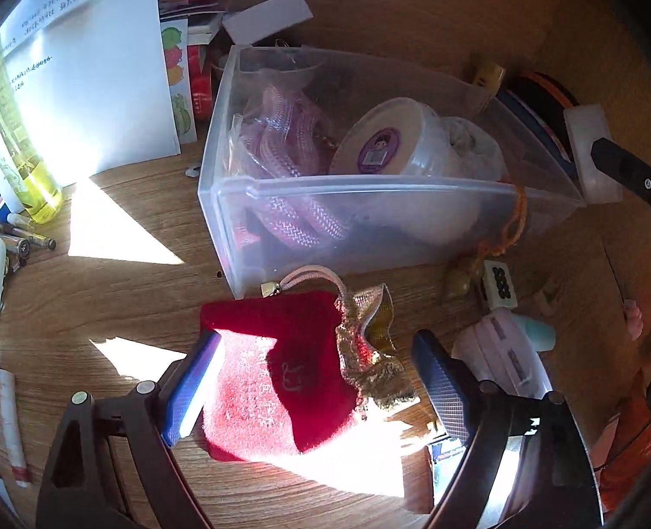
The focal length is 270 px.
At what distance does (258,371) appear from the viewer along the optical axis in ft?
0.357

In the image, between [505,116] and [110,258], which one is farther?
[505,116]

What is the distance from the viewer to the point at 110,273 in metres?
0.118

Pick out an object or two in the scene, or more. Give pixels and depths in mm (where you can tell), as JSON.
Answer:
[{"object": "deep red velvet pouch", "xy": [275, 388], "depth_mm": 106}, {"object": "frosted clear plastic bin", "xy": [361, 207]}]

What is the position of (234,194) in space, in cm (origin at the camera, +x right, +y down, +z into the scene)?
(-2.4, -1.8, 6.4)

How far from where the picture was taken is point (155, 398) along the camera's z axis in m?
0.061

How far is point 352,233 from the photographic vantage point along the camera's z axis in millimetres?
107

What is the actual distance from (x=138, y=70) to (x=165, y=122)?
0.049m

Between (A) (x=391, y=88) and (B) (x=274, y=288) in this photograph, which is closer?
(B) (x=274, y=288)

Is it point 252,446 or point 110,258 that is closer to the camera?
point 252,446

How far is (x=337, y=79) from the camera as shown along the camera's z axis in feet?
0.586

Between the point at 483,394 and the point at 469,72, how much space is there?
442mm

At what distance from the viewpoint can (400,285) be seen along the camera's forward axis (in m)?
0.147

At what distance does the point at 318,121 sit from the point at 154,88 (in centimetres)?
11.8

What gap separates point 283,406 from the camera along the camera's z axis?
0.103 meters

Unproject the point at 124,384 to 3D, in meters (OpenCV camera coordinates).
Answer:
(-0.099, 0.060, 0.093)

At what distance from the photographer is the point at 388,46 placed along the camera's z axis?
241mm

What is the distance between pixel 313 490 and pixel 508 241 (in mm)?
149
